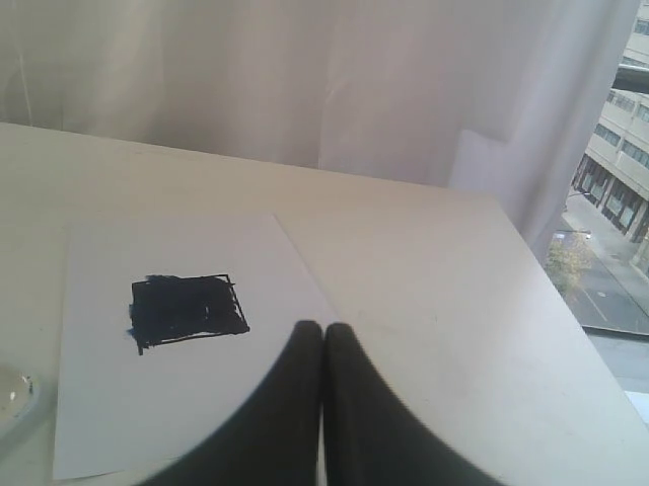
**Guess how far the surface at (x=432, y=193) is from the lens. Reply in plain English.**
Depth: 691 mm.

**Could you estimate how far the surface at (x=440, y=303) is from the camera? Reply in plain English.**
Its depth is about 458 mm.

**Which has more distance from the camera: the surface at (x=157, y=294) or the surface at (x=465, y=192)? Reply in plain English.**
It would be the surface at (x=465, y=192).

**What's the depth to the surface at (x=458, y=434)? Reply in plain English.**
Close to 327 mm.

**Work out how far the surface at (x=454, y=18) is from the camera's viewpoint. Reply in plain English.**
I'd say 622 mm.

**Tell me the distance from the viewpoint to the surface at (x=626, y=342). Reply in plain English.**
Looks like 1443 mm.

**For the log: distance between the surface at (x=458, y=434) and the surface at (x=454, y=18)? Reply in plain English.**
494 mm

